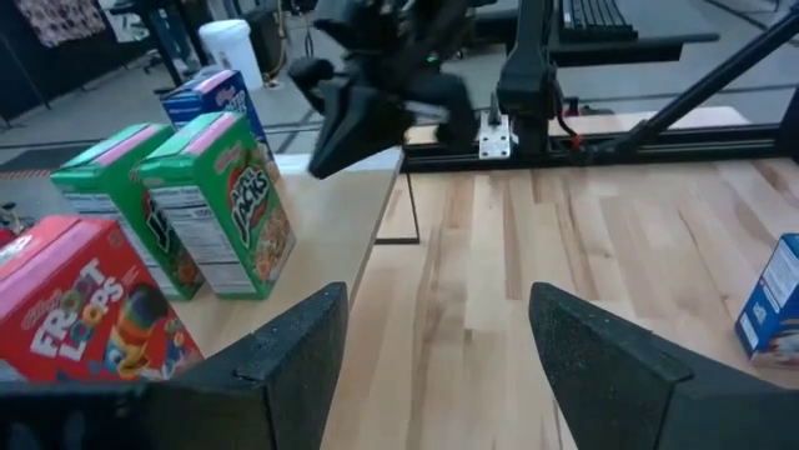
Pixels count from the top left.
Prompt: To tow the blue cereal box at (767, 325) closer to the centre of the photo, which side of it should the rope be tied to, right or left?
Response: left

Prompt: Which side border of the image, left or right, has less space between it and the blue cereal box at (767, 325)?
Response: right

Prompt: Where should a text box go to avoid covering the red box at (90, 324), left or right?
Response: right

